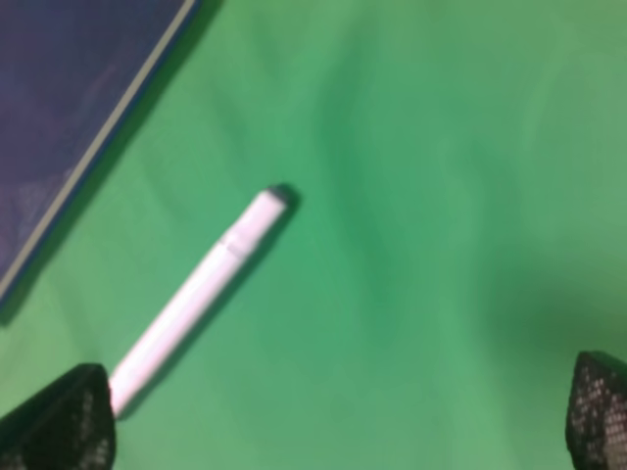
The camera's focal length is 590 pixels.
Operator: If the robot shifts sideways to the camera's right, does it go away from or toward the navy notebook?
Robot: away from
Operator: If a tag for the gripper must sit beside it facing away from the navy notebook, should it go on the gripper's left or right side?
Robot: right
